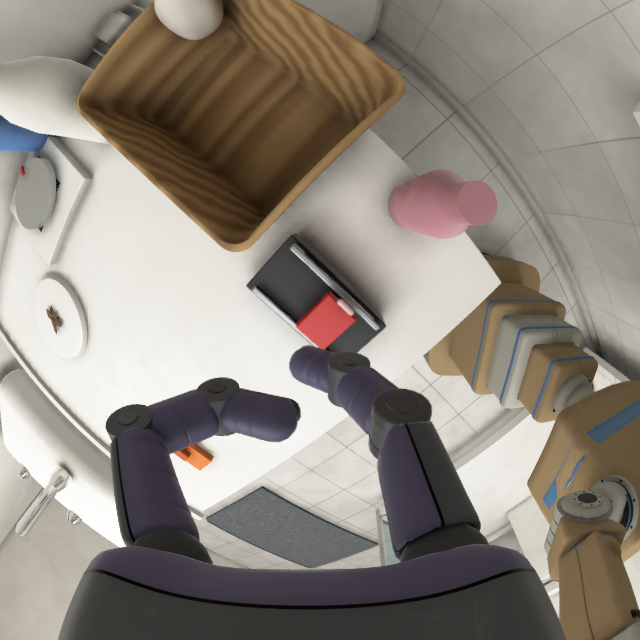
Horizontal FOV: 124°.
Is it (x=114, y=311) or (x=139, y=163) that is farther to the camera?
(x=114, y=311)

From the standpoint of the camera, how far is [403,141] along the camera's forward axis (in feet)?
3.39

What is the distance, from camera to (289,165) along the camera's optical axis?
28.3 cm

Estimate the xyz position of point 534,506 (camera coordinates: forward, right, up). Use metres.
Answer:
(1.569, 1.699, -1.478)

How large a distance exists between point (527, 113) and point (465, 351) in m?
0.88

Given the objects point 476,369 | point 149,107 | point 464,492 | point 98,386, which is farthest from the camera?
point 476,369

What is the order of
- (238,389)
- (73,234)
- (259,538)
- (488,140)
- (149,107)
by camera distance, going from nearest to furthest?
1. (238,389)
2. (149,107)
3. (73,234)
4. (488,140)
5. (259,538)

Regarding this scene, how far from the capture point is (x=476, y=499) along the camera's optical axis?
1652mm

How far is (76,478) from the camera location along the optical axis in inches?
20.60

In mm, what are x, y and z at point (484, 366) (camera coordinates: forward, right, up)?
(838, 527, -149)

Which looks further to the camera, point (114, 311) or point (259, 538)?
point (259, 538)

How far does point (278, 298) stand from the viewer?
308 millimetres

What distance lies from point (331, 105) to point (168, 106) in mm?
194

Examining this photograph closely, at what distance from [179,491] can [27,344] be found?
66.9 centimetres

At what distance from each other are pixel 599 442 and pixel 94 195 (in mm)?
885

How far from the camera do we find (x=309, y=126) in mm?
267

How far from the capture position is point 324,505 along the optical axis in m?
1.82

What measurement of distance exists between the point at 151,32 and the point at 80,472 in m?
0.91

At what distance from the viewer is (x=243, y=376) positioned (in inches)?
15.18

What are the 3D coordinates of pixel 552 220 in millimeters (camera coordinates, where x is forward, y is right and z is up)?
(997, 1056, 452)

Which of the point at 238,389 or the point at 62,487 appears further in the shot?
the point at 62,487

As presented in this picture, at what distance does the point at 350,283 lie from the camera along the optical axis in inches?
13.17

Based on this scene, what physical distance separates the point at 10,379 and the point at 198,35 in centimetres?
92.2
